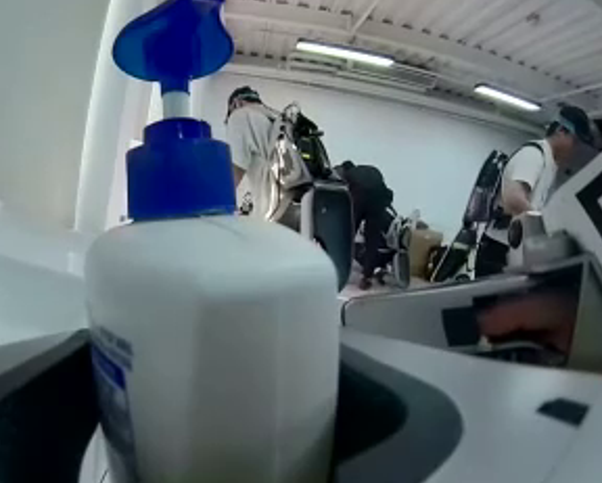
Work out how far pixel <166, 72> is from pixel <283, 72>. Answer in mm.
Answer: 4681 millimeters
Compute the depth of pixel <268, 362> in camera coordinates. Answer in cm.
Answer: 7 centimeters
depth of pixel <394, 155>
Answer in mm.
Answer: 4908 millimeters
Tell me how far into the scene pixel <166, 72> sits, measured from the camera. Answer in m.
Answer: 0.08 meters
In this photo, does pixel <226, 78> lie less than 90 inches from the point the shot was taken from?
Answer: no
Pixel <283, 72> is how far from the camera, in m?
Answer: 4.14 meters
